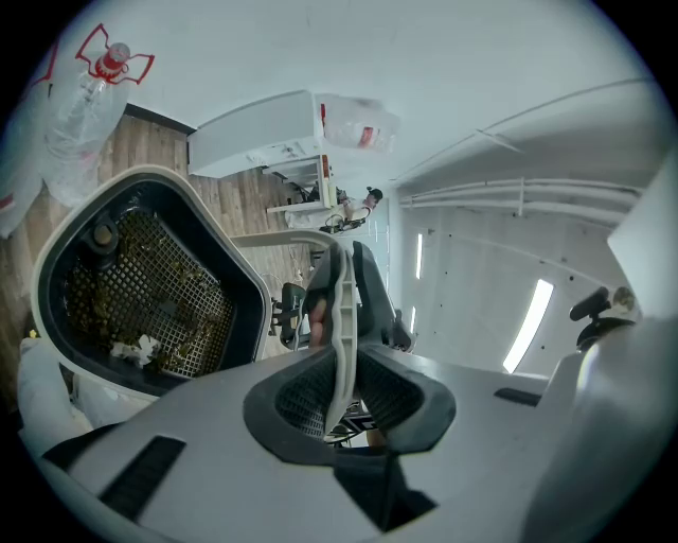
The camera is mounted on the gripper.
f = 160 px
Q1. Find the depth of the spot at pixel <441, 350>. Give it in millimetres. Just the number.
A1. 3840

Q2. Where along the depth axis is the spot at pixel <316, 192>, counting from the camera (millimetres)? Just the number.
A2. 2571

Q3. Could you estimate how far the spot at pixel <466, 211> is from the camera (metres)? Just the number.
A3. 2.651

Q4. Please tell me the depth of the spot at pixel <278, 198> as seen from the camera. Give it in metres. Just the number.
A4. 2.008

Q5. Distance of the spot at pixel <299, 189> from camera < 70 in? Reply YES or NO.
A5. NO

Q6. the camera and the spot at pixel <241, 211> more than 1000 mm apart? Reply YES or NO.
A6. YES

